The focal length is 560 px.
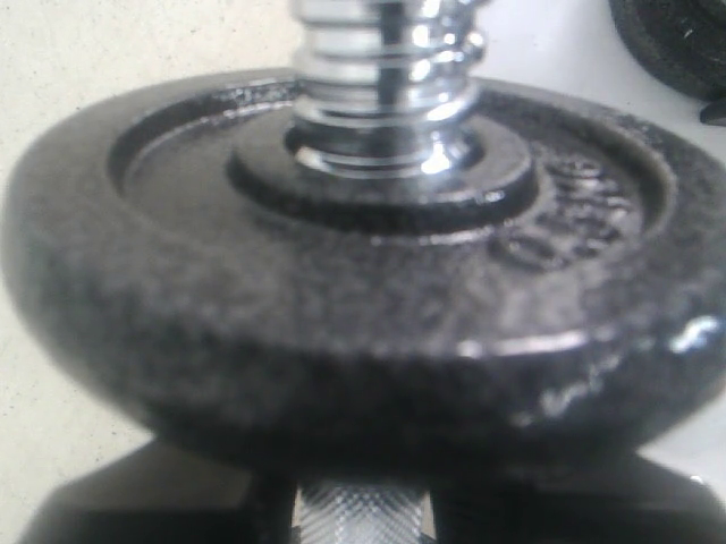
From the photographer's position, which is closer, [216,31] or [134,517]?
[134,517]

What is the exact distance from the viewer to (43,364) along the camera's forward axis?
0.672 ft

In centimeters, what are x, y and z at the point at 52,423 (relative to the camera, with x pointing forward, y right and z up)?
(20.2, -11.0, -6.3)

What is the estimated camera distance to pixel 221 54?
216mm

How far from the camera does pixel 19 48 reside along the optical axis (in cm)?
21.6

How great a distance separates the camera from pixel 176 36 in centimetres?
21.6

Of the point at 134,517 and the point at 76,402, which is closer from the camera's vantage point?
the point at 134,517

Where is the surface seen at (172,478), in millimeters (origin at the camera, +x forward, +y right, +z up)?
(63, -21, -26)

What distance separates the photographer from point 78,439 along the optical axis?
0.662ft

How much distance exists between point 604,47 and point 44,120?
0.21 meters

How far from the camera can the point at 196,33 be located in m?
0.22

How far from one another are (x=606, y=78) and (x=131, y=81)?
18.2 cm

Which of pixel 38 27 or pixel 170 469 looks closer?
pixel 170 469

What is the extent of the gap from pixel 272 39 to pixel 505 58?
9.0cm

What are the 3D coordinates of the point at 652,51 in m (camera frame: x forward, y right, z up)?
(0.207, 0.107, 0.072)

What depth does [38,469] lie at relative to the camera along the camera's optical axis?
0.20m

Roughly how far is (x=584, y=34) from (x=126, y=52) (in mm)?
175

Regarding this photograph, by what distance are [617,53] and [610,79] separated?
10 mm

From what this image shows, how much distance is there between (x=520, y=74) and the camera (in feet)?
0.71

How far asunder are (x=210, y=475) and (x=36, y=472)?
0.578ft

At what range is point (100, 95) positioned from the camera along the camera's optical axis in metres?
0.21
